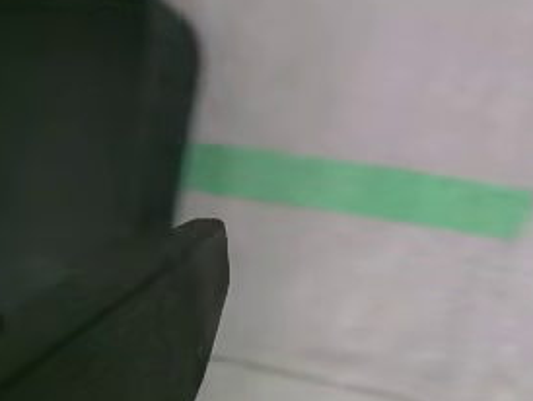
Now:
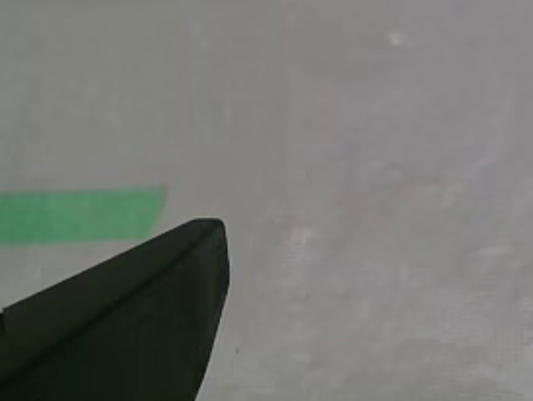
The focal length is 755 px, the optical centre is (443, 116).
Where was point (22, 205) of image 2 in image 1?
[394, 182]
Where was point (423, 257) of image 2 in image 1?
out of view
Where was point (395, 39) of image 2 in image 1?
out of view
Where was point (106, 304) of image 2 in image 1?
on the gripper
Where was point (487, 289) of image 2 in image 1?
out of view
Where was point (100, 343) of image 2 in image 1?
on the gripper
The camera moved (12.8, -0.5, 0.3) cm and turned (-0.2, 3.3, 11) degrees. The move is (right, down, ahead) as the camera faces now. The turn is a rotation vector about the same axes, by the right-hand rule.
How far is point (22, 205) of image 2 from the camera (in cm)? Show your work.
Same point in image 1: (394, 182)
Lens distortion: small
Without the rotation = (394, 182) rotated by (0.2, -3.3, -11) degrees = (364, 192)
Shift in x = 364 - 22 = 342 px
Pixels from centre = 364 - 443 = -79 px
Depth = (focal length * move right - pixels from centre * move ahead) / shift = (755 * 12.8 - (-79) * 0.3) / 342 = (9664 - (-23.7)) / 342 = 9687.7 / 342 = 28.3 cm
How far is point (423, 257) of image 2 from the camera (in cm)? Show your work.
Same point in image 1: out of view, so can't triangulate
Depth by eye: about 27.9 cm
